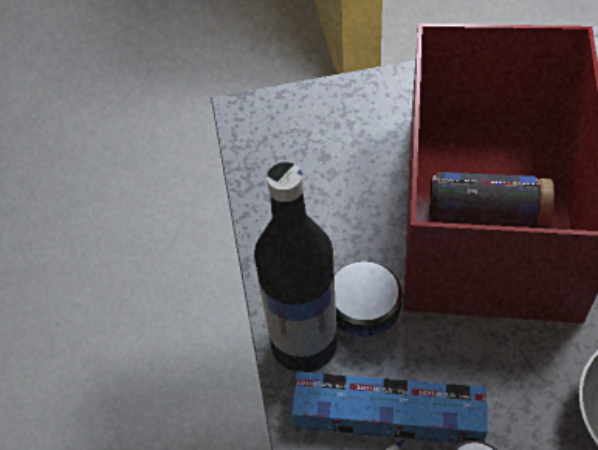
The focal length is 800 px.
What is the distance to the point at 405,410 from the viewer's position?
83.0 cm

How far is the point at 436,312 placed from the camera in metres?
0.934

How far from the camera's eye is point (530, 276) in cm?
85.2

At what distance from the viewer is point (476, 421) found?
0.819 metres

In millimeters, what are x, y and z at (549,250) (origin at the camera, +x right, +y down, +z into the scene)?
(248, 25, 810)

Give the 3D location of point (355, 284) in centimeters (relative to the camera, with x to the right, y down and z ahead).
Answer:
(6.4, 6.8, 92.2)

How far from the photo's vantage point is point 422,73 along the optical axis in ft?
3.390

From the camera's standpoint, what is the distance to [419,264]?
0.857 meters

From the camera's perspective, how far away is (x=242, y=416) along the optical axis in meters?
1.558

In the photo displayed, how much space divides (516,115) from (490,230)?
335 millimetres

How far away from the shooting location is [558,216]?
100.0cm

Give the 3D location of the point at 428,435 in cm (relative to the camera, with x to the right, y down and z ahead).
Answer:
(13.3, 21.6, 83.6)

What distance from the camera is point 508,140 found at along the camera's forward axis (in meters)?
1.076
